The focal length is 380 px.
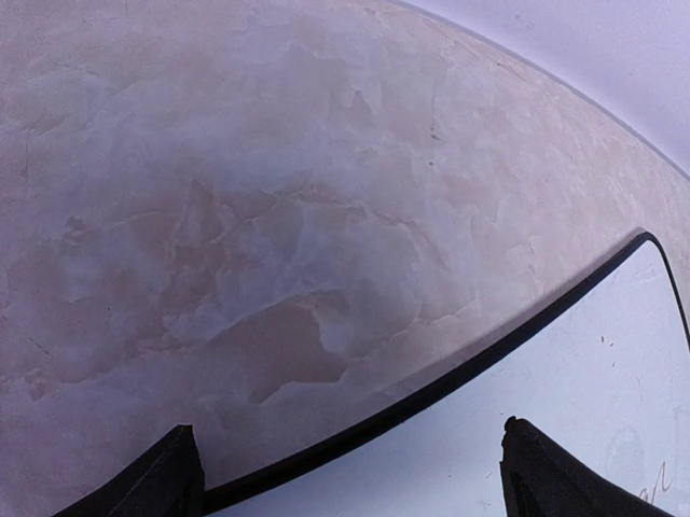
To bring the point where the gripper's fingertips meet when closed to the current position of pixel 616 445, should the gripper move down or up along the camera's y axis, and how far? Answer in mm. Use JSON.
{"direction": "down", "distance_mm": 51}

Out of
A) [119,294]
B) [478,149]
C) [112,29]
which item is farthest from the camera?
[478,149]

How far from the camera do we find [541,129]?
195 mm

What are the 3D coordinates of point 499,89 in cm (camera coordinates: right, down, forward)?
(8.8, -9.7, 19.1)

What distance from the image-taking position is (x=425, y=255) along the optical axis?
0.462ft

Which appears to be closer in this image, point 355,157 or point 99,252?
point 99,252

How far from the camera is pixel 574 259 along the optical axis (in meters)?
0.174

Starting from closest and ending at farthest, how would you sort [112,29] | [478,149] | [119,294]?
[119,294], [112,29], [478,149]

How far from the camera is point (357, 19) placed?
0.168 m

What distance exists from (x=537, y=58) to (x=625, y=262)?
0.158 meters

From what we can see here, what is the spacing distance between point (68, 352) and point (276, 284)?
0.230 feet

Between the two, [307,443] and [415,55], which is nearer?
[307,443]

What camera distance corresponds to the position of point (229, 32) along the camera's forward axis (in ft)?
0.458

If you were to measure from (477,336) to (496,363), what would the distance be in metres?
0.015

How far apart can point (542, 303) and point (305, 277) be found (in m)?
0.109

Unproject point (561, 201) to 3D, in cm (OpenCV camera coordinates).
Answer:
(11.6, -3.1, 18.2)

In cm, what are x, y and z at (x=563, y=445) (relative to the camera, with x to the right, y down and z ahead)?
(10.0, 8.6, 14.1)

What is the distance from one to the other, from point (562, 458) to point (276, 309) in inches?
3.55

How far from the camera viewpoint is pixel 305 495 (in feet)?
0.337

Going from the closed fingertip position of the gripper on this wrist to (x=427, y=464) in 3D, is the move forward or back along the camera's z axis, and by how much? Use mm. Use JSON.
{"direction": "forward", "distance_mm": 24}

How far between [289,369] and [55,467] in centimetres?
8.3

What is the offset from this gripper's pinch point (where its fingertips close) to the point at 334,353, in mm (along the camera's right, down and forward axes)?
(-5, -21, 25)

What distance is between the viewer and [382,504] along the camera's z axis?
110 millimetres

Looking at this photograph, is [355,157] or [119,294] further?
[355,157]

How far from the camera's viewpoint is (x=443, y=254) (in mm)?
144

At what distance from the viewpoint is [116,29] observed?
0.122m

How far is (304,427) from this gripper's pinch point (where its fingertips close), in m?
0.021
